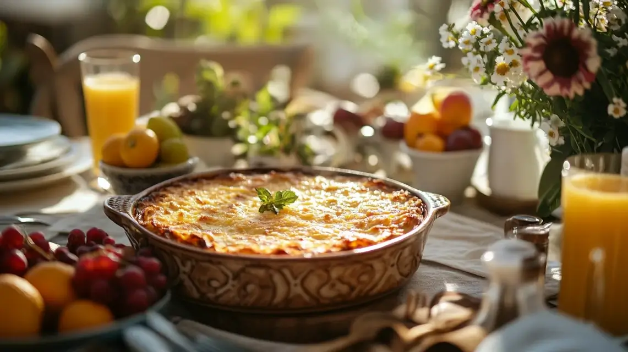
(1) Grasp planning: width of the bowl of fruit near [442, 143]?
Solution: about 0.099 m
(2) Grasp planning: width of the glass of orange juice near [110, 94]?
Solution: about 0.072 m
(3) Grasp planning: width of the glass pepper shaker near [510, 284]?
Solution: about 0.046 m
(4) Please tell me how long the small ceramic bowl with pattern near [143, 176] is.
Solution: about 0.101 m
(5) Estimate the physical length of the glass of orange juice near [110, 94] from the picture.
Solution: about 0.165 m
